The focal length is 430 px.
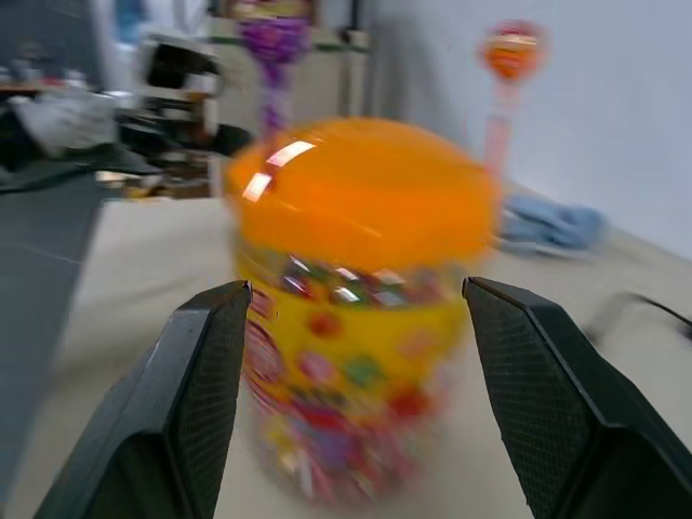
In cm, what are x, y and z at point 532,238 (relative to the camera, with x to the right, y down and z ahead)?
(26.3, -2.7, 57.9)

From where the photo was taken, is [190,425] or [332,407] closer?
[190,425]

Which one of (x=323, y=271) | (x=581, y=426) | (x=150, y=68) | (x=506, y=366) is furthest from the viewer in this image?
(x=150, y=68)

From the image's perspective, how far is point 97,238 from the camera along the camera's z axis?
22.75 inches

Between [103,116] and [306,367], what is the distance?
30.3 cm

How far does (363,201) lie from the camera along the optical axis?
0.166 metres

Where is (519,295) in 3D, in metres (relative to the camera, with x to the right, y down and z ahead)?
(0.035, 0.007, 0.083)

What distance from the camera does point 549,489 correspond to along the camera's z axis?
6.6 cm

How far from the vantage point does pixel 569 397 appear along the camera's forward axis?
6.1cm

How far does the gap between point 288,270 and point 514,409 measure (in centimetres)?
12.0

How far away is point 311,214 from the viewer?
0.167 metres

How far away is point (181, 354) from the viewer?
0.217ft

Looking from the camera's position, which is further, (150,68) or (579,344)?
(150,68)

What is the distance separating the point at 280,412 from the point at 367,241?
113mm

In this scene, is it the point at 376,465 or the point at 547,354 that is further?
the point at 376,465

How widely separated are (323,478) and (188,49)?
0.338 m

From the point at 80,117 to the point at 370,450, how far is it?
0.351m

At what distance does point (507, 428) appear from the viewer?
0.081 meters

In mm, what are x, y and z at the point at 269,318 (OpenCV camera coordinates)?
(-32, 28, 196)

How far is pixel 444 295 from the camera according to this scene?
18.4cm

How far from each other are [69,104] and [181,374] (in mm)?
390

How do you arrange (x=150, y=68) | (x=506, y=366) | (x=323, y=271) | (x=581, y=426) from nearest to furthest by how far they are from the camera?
(x=581, y=426) → (x=506, y=366) → (x=323, y=271) → (x=150, y=68)

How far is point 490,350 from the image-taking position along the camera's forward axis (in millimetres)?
90
